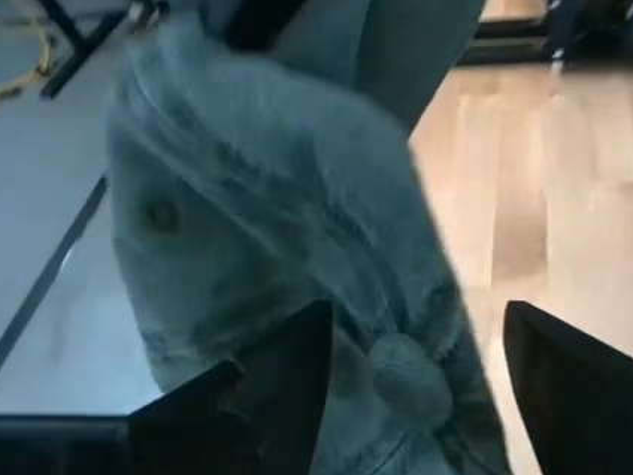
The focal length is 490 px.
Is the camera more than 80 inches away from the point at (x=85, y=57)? yep
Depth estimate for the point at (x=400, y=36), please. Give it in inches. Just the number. 4.1
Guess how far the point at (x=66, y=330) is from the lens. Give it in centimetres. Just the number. 164.7
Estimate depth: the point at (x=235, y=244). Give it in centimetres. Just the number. 10.6
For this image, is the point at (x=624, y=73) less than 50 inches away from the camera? yep
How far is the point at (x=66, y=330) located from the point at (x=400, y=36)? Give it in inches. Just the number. 69.9
